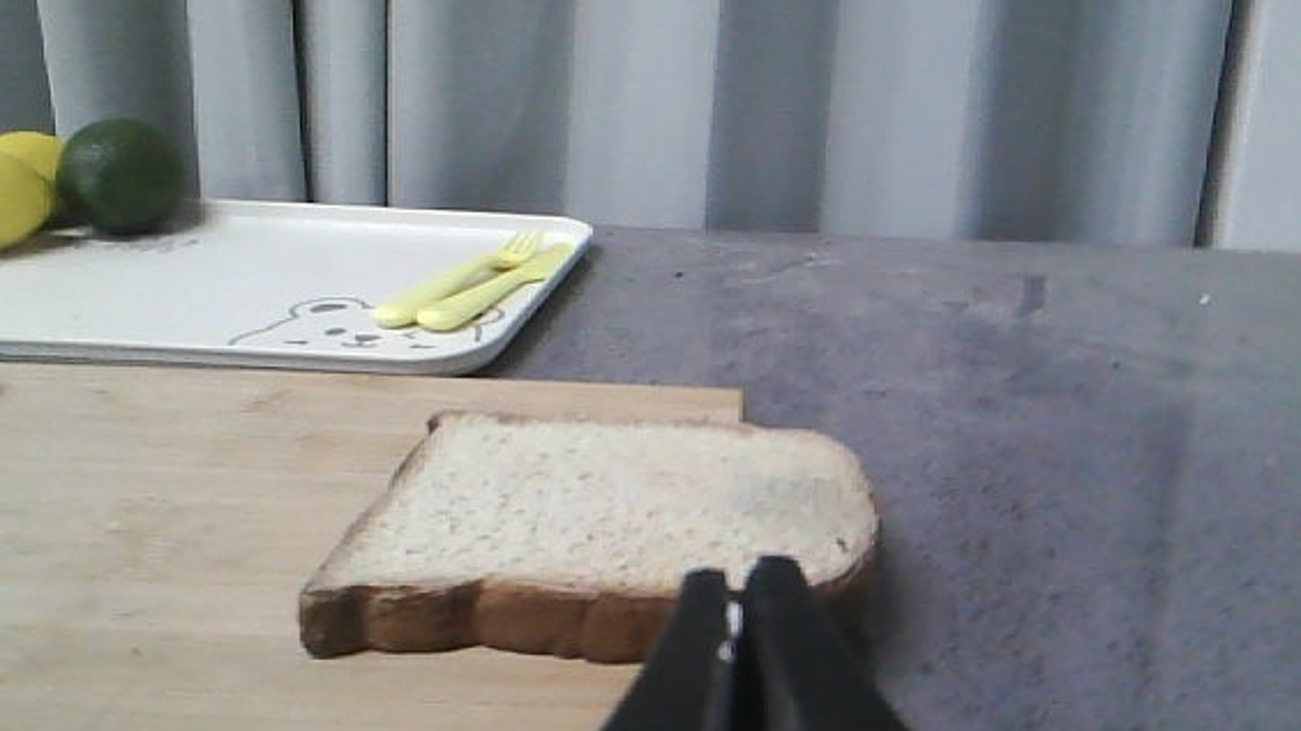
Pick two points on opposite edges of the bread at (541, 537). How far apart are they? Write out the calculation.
Actual size ≈ 13.4 cm
Endpoints: (348, 534), (874, 543)
Apparent size = sqrt((874 - 348)^2 + (543 - 534)^2) = 526 px
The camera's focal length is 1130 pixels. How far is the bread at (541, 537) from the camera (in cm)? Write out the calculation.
Distance from the camera = focal length * actual size / apparent size = 1130 * 13.4 / 526 = 28.8 cm
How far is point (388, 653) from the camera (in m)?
0.270
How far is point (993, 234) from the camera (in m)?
0.778
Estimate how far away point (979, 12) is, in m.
0.719
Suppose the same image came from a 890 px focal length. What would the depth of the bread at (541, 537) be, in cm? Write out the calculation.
Distance from the camera = focal length * actual size / apparent size = 890 * 13.4 / 526 = 22.7 cm
